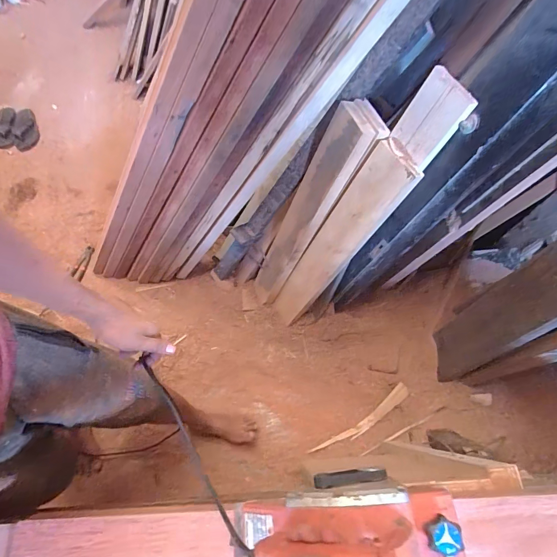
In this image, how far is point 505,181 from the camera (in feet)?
2.444

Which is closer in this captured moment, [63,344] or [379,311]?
[63,344]

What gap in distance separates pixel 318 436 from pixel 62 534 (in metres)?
0.836

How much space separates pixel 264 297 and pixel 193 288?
1.007ft

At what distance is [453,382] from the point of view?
1.056 metres

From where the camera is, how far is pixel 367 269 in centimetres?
97.0

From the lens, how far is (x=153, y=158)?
0.882 metres

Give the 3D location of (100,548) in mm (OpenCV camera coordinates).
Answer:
(-221, 336, 419)

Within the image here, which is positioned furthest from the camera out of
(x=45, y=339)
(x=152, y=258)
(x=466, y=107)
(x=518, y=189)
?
(x=152, y=258)

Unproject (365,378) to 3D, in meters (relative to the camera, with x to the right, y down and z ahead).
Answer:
(0.302, 0.345, 1.168)

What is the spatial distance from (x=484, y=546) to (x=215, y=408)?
88.4 cm

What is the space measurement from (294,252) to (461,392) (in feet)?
2.221

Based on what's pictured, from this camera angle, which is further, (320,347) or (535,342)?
(320,347)

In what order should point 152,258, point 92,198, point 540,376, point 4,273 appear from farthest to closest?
point 92,198, point 152,258, point 540,376, point 4,273

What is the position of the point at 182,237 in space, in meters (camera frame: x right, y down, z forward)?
(-0.316, -0.134, 1.105)

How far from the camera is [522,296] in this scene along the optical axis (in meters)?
0.777

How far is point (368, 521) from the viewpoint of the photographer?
0.363 metres

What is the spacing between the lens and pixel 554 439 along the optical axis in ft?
3.157

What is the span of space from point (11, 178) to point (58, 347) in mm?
1719

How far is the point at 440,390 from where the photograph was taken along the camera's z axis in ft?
3.479

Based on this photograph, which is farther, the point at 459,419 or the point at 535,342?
the point at 459,419

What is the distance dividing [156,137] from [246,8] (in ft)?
1.242

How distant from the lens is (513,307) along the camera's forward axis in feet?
2.629
